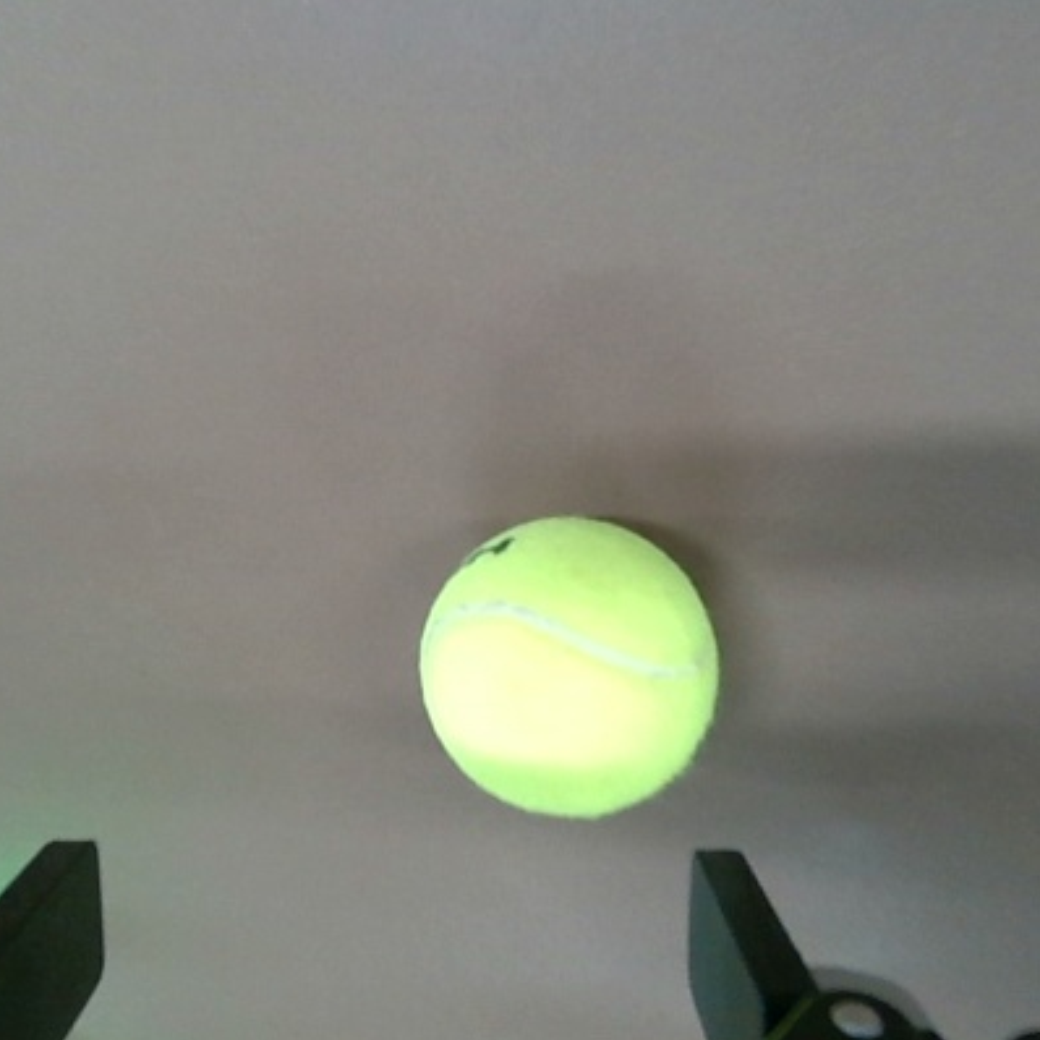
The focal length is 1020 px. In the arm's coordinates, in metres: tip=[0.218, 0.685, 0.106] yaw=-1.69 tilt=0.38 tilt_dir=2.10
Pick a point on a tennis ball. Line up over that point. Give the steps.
Tennis ball: at (568, 665)
Spot straight below the gripper: (469, 751)
Offset right in the image ≈ 0.019 m
Offset up in the image ≈ 0.020 m
Image right, in the arm's axes = (cos(yaw), sin(yaw)) = (cos(-1.69), sin(-1.69)) = (-0.119, -0.993)
Image up, in the arm's axes = (-sin(yaw), cos(yaw)) = (0.993, -0.119)
Move = offset right × image right + offset up × image up = 0.019 × (-0.119, -0.993) + 0.020 × (0.993, -0.119) = (0.018, -0.021) m
Target = tip + move = (0.218, 0.685) + (0.018, -0.021) = (0.236, 0.664) m
Length of the move = √(0.018² + (-0.021)²) = 0.028 m
Lined up already (within 0.02 m)? 0.028 ≥ 0.02, so no
